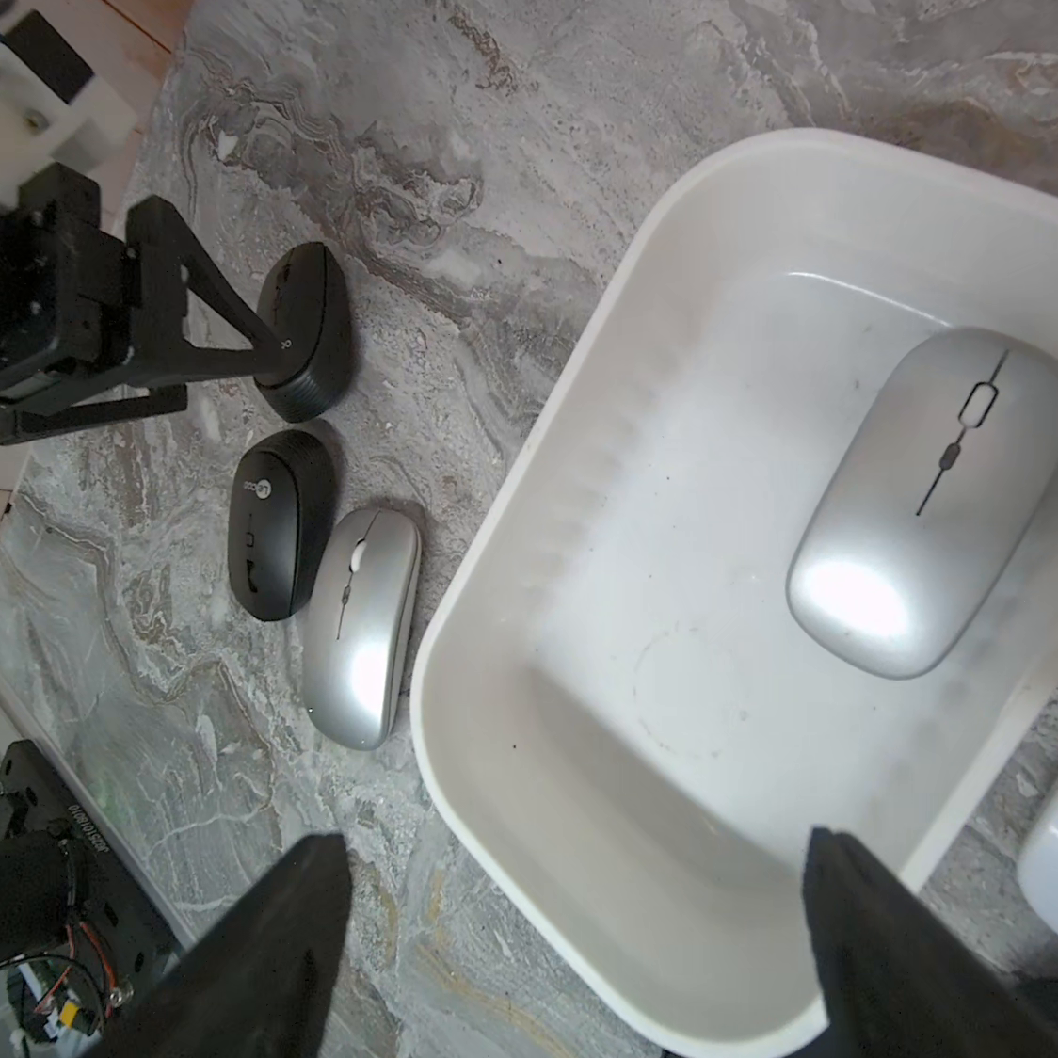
Do you know how wide the white rounded plastic storage box is? Report lengths in millimetres. Reply in plain English.
It's about 162 mm across.

Which has more distance from the camera: the black mouse @ (281,496) or the silver mouse @ (947,469)? Reply in plain English.
My answer is the black mouse.

What's the distance from my viewpoint to the white rounded plastic storage box? Report lengths in millimetres. Reply in plain English.
Its depth is about 258 mm.

How long is the white rounded plastic storage box, as best you can tell? Report lengths in millimetres. Reply in plain English.
About 245 mm.

For the log: distance between the silver mouse @ (947,469) and the black mouse @ (281,496)? Report lengths in millimetres. Reply in plain English.
~298 mm

